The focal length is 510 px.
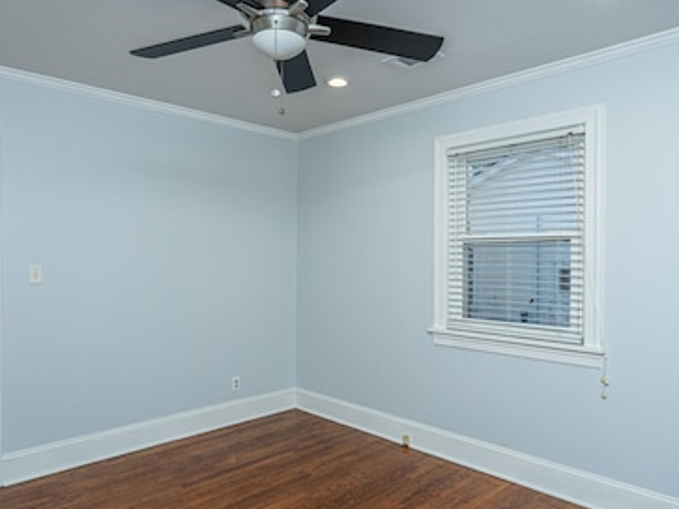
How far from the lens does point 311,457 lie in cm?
363

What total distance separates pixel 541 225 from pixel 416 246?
96 centimetres

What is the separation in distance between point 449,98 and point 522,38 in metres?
0.93

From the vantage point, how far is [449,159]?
3.71 m

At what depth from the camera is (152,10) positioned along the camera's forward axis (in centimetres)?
240

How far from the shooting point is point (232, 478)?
329 centimetres

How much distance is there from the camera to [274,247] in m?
4.72

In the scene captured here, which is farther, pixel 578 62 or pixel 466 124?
pixel 466 124

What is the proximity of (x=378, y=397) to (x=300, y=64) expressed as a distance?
2.83 metres

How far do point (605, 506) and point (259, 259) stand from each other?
10.3 feet

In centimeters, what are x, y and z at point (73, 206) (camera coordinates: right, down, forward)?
(-185, -33, 349)

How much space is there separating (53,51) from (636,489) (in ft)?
13.5

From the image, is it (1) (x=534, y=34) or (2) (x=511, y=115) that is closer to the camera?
(1) (x=534, y=34)

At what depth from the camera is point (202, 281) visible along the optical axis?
419 cm

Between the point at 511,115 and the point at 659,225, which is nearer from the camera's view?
the point at 659,225

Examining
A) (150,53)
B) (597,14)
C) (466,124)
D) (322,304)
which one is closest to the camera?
(150,53)

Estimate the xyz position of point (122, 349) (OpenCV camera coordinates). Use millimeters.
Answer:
(-1610, 704, 3704)

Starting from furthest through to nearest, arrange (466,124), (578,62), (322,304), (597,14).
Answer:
(322,304) → (466,124) → (578,62) → (597,14)

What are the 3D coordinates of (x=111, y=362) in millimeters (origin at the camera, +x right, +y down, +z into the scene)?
(-1667, 788, 3642)

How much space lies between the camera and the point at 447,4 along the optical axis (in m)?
2.39

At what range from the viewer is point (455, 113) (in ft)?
12.0

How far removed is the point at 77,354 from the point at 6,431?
61 centimetres

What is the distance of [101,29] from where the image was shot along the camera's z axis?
2.61 m
